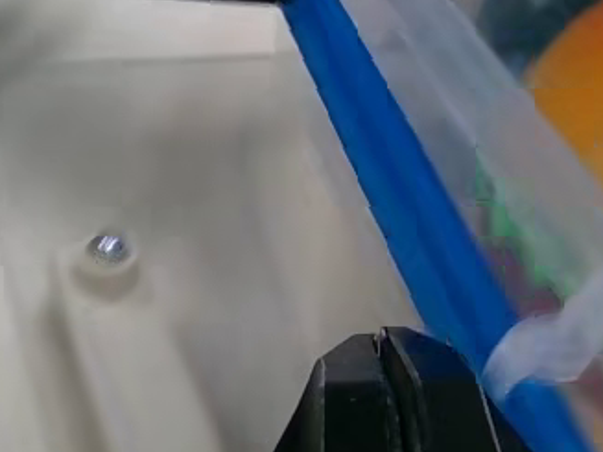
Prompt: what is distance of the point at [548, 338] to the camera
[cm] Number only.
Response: 8.7

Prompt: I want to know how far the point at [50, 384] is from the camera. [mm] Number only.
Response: 165

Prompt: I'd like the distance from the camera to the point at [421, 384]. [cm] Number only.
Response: 7.3

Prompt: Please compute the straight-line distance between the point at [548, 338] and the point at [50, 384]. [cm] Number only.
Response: 11.9

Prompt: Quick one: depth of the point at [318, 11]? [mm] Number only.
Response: 144

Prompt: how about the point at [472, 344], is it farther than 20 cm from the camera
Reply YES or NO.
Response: NO

